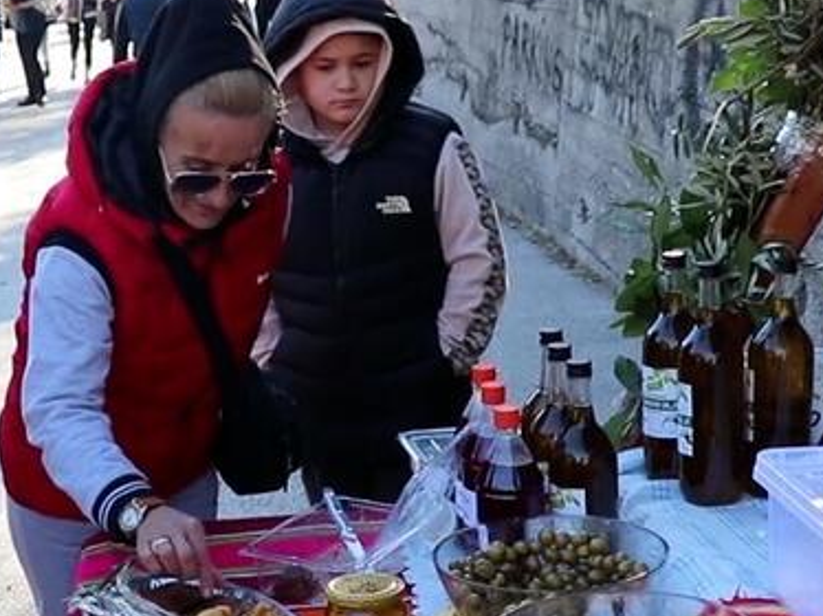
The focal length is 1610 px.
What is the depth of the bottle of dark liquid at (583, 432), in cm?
252.0
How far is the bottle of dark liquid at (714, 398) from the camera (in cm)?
256.1
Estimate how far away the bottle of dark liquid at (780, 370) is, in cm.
253.9
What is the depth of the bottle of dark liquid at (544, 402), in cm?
261.1
